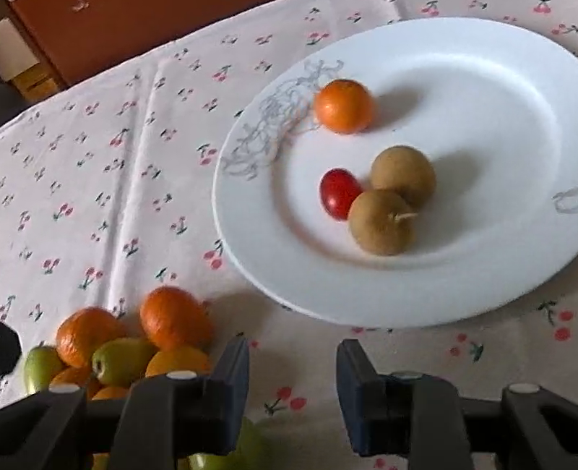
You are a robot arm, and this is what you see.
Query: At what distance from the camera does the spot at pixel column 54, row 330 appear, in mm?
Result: Around 282 mm.
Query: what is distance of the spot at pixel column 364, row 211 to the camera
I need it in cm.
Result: Around 21.8 cm.
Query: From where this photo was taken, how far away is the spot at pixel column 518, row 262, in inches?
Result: Around 7.7 in.
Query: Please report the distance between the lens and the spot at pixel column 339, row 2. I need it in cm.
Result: Around 37.5 cm.
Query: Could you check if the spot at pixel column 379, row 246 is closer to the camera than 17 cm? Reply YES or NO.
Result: NO.
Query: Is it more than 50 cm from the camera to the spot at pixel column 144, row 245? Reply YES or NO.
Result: NO.
